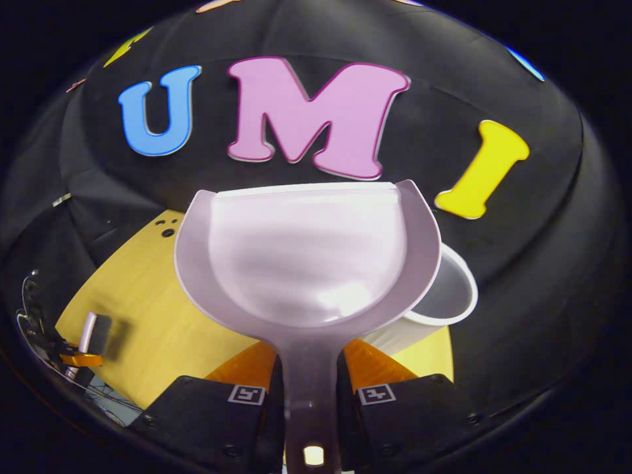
- What distance separates the dustpan at (309, 257) from the camera? I need it in m. Number only.
= 0.171
- Where along the depth axis is the spot at (389, 285), counting from the camera? I need it in m. Number only.
= 0.158
- Need depth of the spot at (370, 194) from the camera. I need it in m. Number only.
= 0.184
- What's the camera's distance to the spot at (249, 245)? I need it in m. Number only.
= 0.174
- In this picture, how far from the camera is the spot at (263, 353)? I need it in m. Number only.
= 0.103
